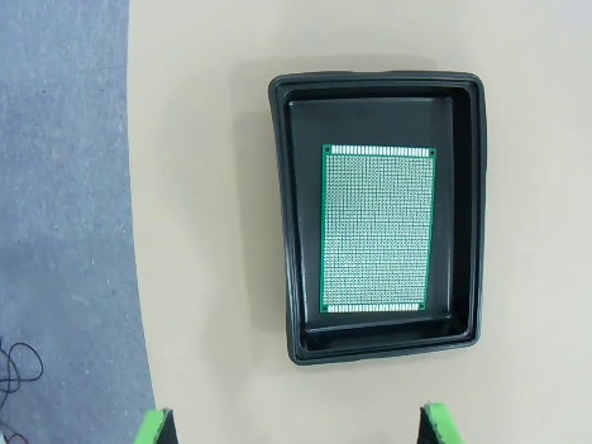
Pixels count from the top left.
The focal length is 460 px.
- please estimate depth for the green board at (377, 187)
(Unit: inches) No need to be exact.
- Maybe 12 in.
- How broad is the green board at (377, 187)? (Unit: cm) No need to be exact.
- 8 cm, roughly.
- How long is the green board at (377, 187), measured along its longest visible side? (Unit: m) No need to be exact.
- It's about 0.12 m long.
